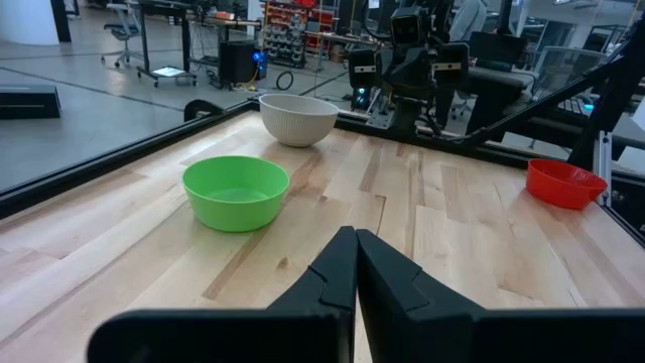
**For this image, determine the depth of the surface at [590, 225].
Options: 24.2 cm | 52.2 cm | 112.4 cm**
52.2 cm

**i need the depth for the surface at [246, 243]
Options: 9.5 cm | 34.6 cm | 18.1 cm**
34.6 cm

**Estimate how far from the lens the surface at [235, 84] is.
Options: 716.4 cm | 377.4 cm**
377.4 cm

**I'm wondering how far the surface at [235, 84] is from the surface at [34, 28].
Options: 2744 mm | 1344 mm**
2744 mm

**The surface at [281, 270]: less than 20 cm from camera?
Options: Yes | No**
No

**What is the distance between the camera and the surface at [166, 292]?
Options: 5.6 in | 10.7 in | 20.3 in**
10.7 in

